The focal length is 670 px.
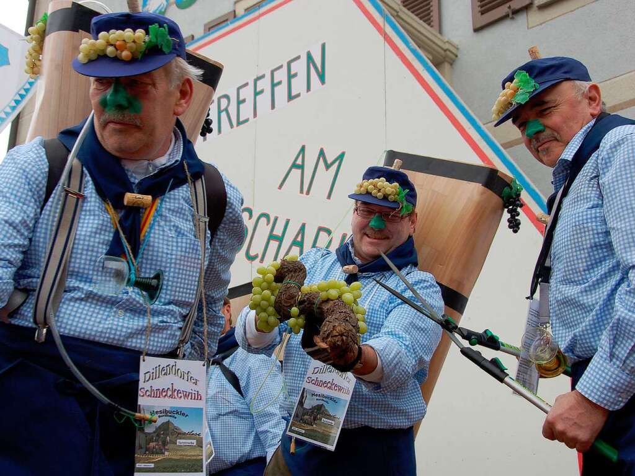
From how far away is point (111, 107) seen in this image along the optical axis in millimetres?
1526

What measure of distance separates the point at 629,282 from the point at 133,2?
4.39 feet

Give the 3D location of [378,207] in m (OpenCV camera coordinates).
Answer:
(0.21, -0.11, 2.34)

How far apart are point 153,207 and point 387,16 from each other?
10.7ft

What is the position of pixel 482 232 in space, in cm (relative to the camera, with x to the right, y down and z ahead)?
(67, -2, 271)

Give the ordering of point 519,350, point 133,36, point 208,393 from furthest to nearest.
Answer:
point 208,393
point 519,350
point 133,36

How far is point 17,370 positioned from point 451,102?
3085mm

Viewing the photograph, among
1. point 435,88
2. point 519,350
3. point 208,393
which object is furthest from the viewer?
point 435,88

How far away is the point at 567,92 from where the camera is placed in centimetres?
186

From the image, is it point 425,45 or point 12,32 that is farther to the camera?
point 425,45

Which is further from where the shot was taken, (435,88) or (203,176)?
(435,88)

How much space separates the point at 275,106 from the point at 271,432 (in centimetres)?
282

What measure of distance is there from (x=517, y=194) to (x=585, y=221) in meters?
1.25

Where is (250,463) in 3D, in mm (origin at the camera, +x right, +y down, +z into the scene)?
(-272, 910, 2697)

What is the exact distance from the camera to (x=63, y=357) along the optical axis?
4.37 ft

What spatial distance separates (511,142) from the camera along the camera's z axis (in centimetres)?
474

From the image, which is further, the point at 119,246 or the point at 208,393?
the point at 208,393

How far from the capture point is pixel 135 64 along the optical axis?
5.03 feet

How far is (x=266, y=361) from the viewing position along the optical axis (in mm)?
2943

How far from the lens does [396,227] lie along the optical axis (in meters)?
2.34

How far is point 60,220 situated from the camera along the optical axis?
141cm

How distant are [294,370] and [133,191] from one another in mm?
868

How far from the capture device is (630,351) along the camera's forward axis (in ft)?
4.55
